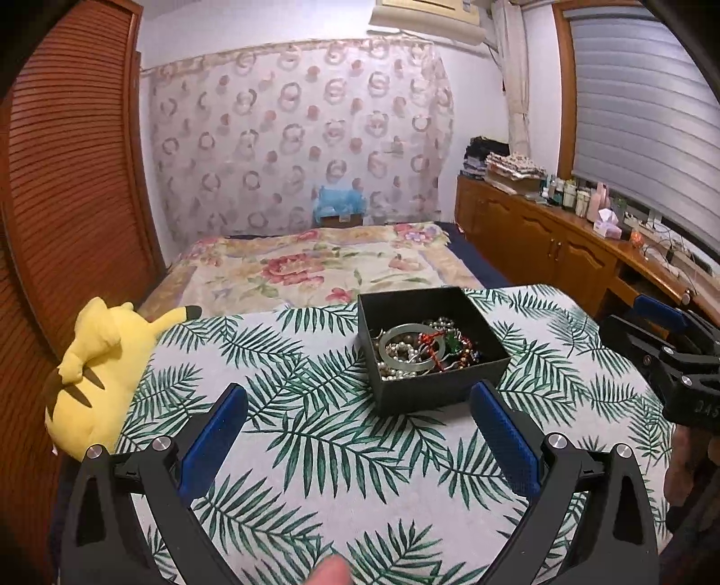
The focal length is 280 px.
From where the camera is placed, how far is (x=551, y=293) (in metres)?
0.42

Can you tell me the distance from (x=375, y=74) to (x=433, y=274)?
160.8cm

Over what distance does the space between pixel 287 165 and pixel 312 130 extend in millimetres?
318

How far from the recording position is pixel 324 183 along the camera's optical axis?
191.5cm

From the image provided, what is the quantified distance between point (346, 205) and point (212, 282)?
1.25 m

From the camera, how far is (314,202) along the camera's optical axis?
1.98 m

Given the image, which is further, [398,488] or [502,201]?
[502,201]

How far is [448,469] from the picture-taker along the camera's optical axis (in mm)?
199

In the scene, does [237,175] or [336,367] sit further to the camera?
[237,175]

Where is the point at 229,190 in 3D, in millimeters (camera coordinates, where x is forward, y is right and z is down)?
(1766, -968, -861)

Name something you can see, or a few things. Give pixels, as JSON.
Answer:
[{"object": "yellow plush toy", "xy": [99, 368]}]

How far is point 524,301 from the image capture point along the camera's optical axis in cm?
40.0

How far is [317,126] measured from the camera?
1.66m

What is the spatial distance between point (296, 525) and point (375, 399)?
0.14m

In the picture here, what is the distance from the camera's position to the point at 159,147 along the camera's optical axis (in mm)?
1423

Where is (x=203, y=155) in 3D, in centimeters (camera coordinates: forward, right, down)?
(156.9, -114.0, -110.0)

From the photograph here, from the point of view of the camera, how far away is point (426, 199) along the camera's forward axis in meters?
2.06

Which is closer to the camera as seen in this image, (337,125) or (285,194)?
(337,125)
